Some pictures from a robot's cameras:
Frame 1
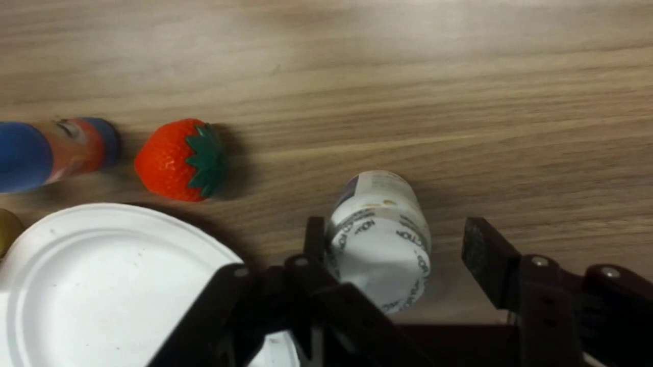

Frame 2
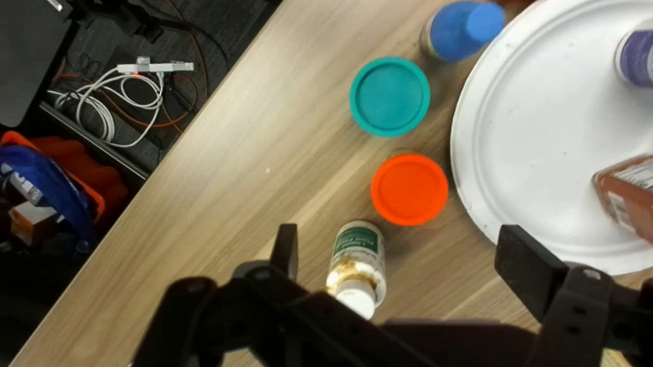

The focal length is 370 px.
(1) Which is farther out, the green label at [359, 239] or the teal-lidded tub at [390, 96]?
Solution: green label
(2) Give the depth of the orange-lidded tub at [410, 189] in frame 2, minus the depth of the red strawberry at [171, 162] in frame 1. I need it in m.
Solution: 0.071
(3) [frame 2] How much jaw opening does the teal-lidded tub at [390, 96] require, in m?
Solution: 0.050
